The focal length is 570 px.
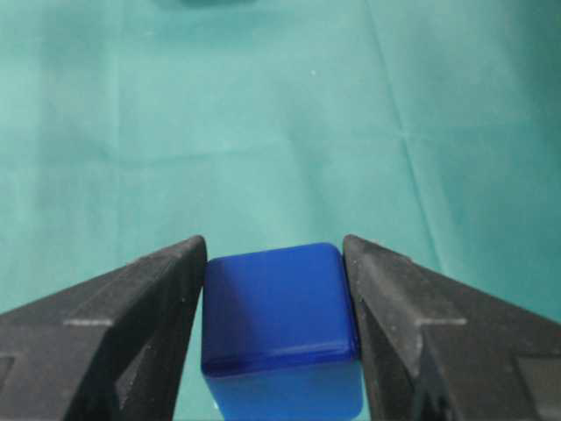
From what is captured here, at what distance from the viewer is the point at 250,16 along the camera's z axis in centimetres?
49.9

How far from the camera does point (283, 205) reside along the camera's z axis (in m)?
0.434

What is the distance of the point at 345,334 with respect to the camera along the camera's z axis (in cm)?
12.4

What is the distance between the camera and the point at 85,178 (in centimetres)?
43.7

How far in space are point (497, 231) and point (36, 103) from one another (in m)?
0.376

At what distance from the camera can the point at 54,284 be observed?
40.3 cm

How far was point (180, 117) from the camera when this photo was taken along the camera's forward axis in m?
0.460

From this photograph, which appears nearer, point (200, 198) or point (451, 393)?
point (451, 393)

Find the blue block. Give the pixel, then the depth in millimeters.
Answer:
(281, 320), 129 millimeters

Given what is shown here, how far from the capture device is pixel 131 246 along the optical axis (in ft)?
1.368

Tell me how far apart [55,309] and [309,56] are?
0.427 metres

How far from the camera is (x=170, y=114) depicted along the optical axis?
0.460 m

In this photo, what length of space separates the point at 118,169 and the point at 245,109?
4.41 inches

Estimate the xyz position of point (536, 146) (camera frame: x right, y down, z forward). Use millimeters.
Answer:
(209, -58, 457)

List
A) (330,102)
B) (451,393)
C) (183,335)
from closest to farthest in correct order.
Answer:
(451,393)
(183,335)
(330,102)

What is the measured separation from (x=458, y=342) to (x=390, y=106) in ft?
1.343

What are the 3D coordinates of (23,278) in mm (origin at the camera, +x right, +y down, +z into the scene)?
(-180, 42, 406)

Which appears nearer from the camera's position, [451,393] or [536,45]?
[451,393]
